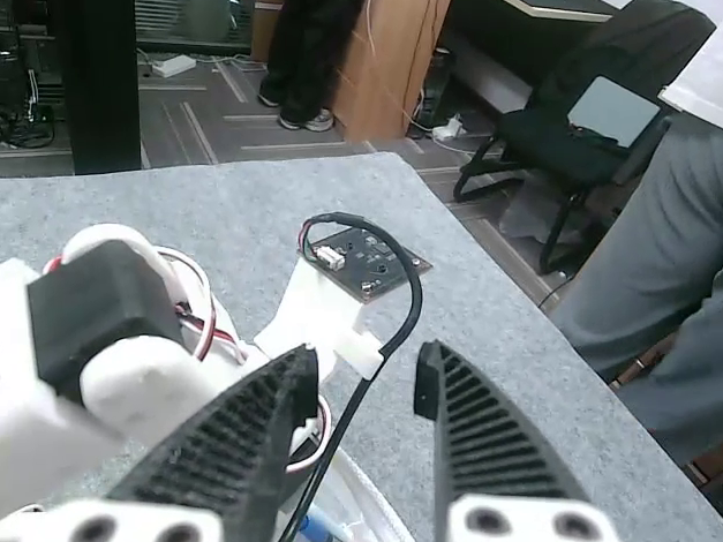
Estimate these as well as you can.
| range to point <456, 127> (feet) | 7.1 |
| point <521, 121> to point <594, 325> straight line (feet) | 3.0 |
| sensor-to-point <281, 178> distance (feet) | 2.1 |
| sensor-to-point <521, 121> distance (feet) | 5.1 |
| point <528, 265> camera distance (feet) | 5.4 |
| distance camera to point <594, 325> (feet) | 2.7 |
